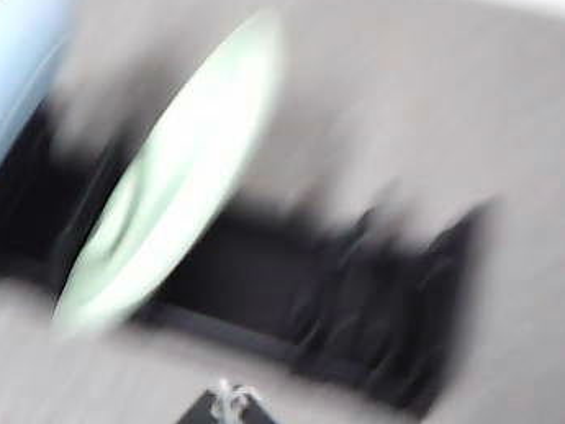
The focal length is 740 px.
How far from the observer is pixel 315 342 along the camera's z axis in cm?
46.4

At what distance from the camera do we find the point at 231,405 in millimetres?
120

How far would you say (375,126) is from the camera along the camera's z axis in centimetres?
59.6

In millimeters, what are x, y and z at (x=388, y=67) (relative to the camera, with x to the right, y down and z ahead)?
(87, -119, 630)

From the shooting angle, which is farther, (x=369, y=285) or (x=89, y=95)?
(x=89, y=95)

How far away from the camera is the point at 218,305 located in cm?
48.6

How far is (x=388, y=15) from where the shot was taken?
2.176 feet

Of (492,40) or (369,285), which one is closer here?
(369,285)

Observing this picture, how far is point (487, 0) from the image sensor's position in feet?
2.23

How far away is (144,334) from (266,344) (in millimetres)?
81

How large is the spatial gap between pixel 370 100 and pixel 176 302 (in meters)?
0.24

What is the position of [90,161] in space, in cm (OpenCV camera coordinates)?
(-14.5, -3.9, 55.4)

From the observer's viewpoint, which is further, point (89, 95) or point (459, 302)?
point (89, 95)

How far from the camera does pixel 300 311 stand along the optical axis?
48.5 cm

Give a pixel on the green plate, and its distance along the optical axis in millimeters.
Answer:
[169, 179], 380 millimeters

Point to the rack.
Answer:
[352,282]

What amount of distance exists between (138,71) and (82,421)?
29.9cm

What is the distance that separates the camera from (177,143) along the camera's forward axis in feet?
1.31

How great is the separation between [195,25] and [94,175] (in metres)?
0.18
